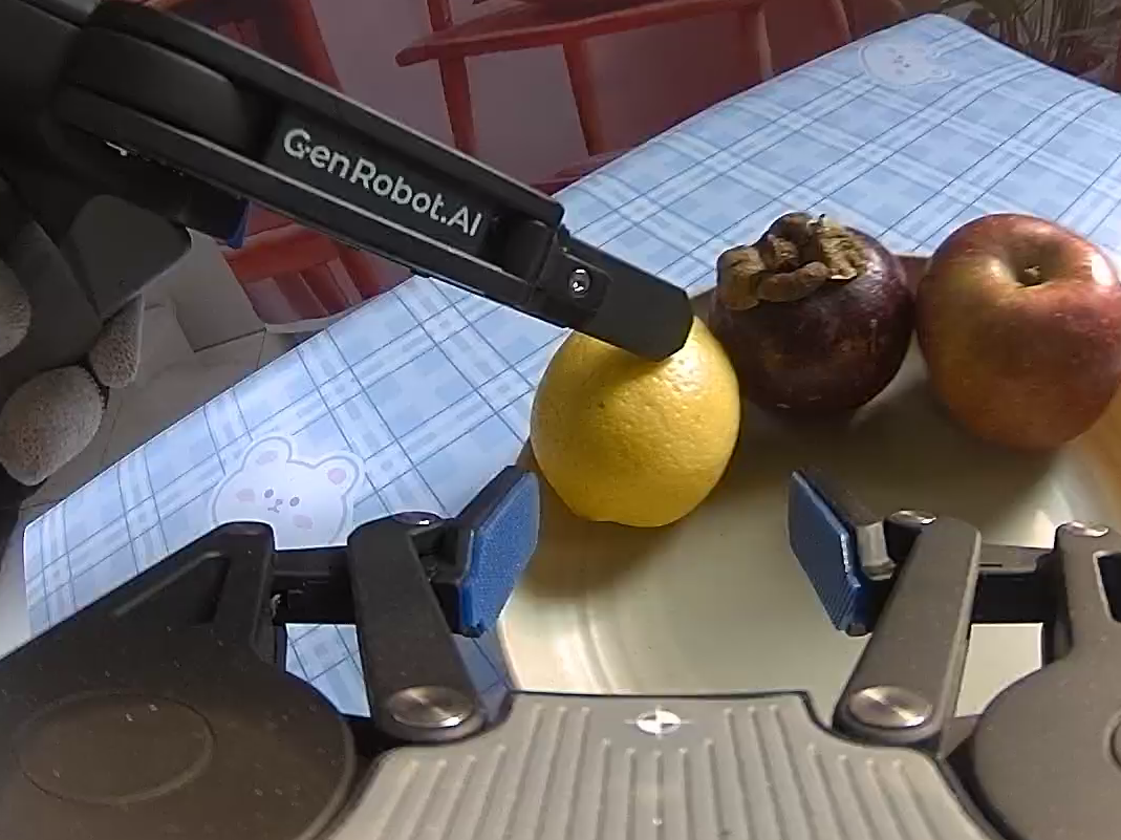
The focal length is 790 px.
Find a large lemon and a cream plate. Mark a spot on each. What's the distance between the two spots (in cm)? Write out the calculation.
Large lemon: pixel (631, 442), depth ≈ 18.0 cm
Cream plate: pixel (695, 607), depth ≈ 18.8 cm
Offset in the image plane ≈ 4.7 cm
Depth offset = 18.8 - 18.0 = 0.8 cm
Straight-line distance = √(offset in the image plane² + depth offset²) = √(4.7² + 0.8²) = 4.8 cm
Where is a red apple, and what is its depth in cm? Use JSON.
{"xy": [1021, 314], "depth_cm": 17.5}
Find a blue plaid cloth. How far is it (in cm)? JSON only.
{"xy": [917, 129], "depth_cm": 36.0}
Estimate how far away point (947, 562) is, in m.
0.085
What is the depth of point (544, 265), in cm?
13.5
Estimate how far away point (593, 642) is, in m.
0.181
